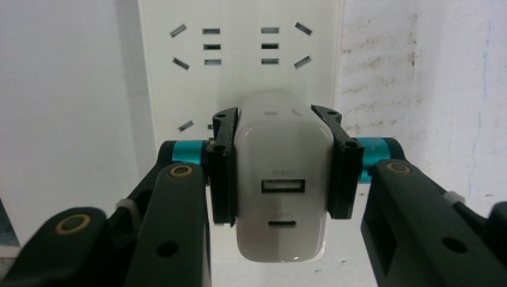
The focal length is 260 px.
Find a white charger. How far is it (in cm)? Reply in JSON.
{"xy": [283, 136], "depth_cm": 8.4}
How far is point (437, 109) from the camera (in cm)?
14.6
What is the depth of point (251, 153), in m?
0.085
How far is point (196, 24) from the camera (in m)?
0.110
